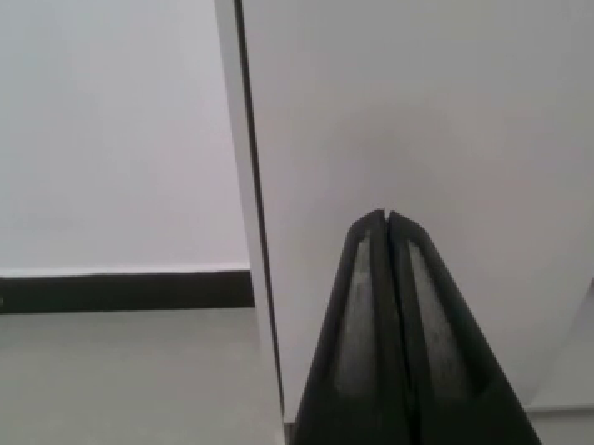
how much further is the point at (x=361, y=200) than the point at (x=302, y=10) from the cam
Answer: The point at (x=361, y=200) is farther by 7.3cm.
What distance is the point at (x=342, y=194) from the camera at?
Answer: That's 31.8cm.
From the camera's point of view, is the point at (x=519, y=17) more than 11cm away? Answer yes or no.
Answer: yes
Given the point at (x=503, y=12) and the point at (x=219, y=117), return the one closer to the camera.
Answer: The point at (x=503, y=12) is nearer the lens.
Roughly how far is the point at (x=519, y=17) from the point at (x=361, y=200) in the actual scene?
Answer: It's about 12.7cm.
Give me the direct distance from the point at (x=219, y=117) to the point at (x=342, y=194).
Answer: They're about 32.0cm apart.
